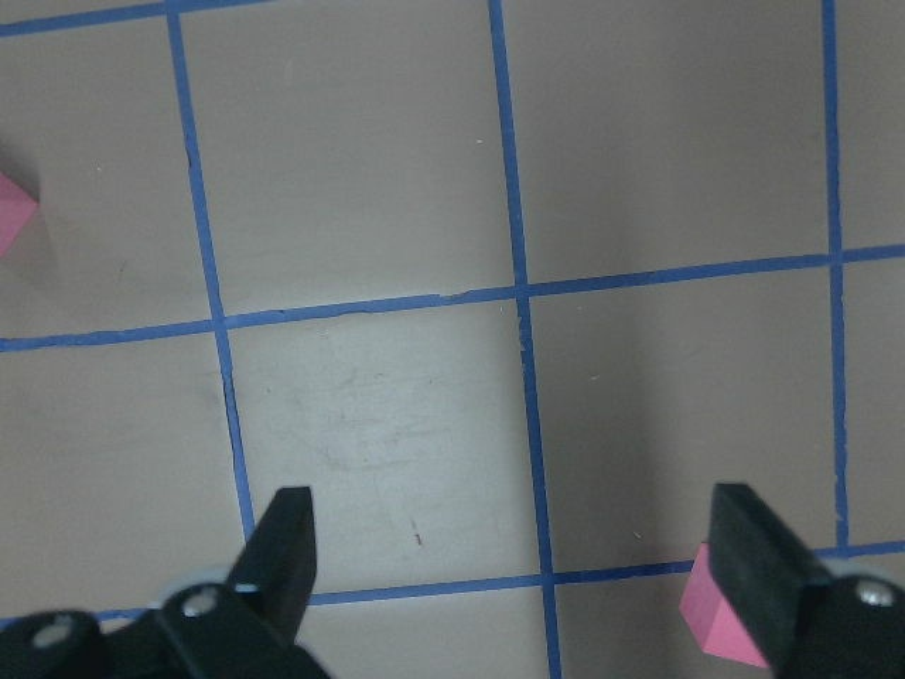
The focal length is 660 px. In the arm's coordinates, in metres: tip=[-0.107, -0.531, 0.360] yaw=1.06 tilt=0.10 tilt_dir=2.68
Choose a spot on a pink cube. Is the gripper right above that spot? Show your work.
Pink cube: at (713, 613)
Where the gripper would land: (492, 335)
Offset right in the image ≈ 0.160 m
Offset up in the image ≈ -0.202 m
Image right, in the arm's axes = (cos(yaw), sin(yaw)) = (cos(1.06), sin(1.06)) = (0.489, 0.872)
Image up, in the arm's axes = (-sin(yaw), cos(yaw)) = (-0.872, 0.489)
Move = offset right × image right + offset up × image up = 0.160 × (0.489, 0.872) + (-0.202) × (-0.872, 0.489) = (0.254, 0.041) m
Target = tip + move = (-0.107, -0.531) + (0.254, 0.041) = (0.147, -0.490) m
Distance to move = √(0.254² + 0.041²) = 0.257 m
Lined up (within 0.02 m)? 0.257 ≥ 0.02, so no
